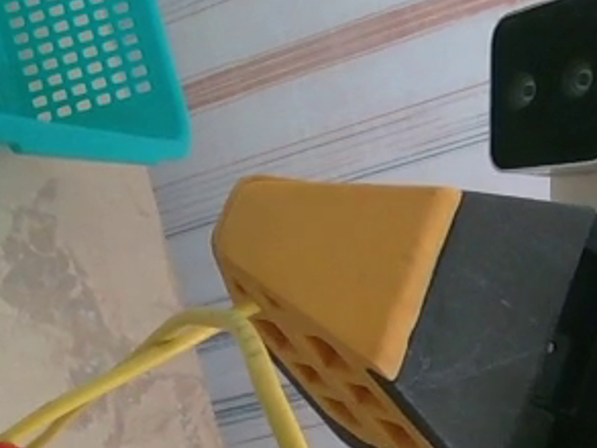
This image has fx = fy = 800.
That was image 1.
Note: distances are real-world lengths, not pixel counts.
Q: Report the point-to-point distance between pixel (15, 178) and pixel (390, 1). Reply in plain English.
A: ~37.3 cm
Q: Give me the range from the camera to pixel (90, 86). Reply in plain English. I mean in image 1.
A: 52.9 cm, roughly.
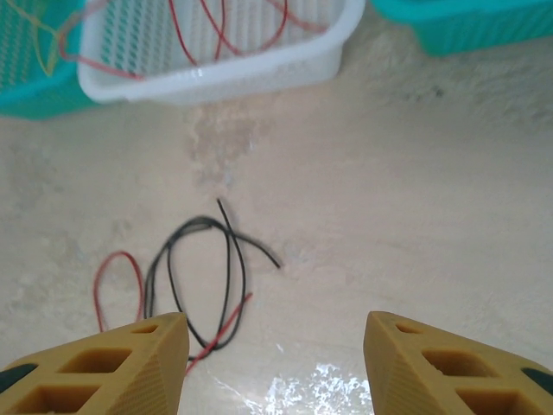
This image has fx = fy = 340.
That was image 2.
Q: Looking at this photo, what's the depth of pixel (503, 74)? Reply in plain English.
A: Roughly 28.1 cm.
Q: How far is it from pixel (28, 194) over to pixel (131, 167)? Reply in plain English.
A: Straight line: 19.0 cm.
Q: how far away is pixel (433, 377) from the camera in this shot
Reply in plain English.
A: It's roughly 6.1 cm from the lens.
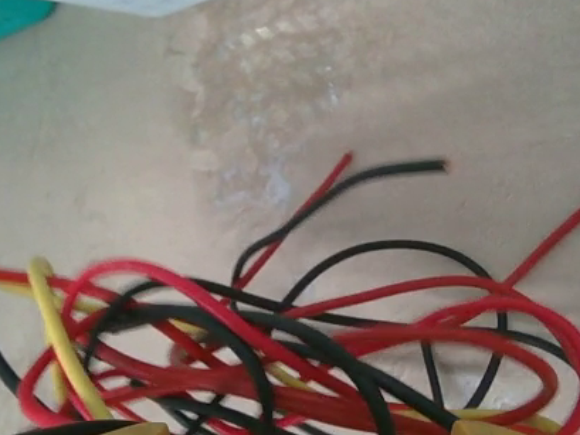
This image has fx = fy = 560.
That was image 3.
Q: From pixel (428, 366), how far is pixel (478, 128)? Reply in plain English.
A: Just about 8.5 cm.
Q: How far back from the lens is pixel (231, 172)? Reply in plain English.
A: Estimated at 24.9 cm.
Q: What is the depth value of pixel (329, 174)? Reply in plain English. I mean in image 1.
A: Roughly 73.7 cm.
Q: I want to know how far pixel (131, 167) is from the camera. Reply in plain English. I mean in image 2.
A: Close to 41.7 cm.
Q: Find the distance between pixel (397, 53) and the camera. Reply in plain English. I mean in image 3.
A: 21.4 cm.
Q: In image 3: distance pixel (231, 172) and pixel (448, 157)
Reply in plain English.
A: They're about 9.6 cm apart.
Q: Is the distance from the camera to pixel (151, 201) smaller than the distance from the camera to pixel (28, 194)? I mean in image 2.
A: Yes
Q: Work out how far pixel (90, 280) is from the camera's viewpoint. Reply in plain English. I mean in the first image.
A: It's about 56.4 cm away.
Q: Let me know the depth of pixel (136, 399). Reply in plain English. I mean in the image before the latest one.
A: That's 6.3 cm.
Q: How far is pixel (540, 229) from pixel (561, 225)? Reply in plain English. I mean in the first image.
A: Just about 0.5 cm.
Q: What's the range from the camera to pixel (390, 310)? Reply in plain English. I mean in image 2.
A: The depth is 28.2 cm.
